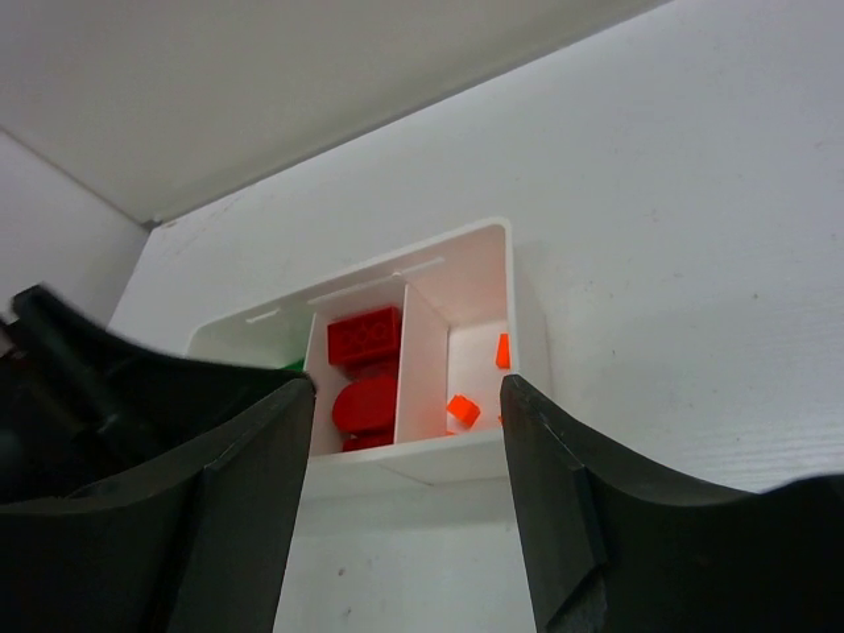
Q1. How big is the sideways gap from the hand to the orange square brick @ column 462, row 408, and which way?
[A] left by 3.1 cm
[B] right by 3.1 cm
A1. B

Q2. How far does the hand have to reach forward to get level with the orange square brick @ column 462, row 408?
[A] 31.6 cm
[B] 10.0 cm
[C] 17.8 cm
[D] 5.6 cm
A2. B

